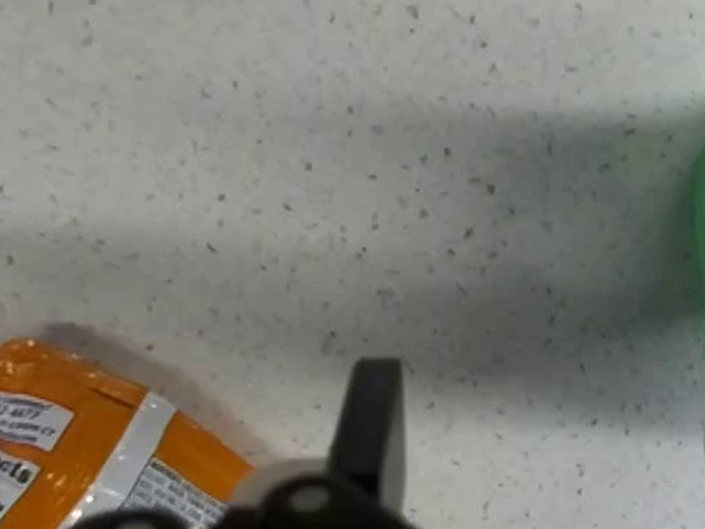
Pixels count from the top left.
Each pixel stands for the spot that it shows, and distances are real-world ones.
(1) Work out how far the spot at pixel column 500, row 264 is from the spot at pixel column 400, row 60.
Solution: 2.5 in.
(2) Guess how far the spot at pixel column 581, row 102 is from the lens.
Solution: 10.5 in.
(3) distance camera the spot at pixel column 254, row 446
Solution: 12.5 in.
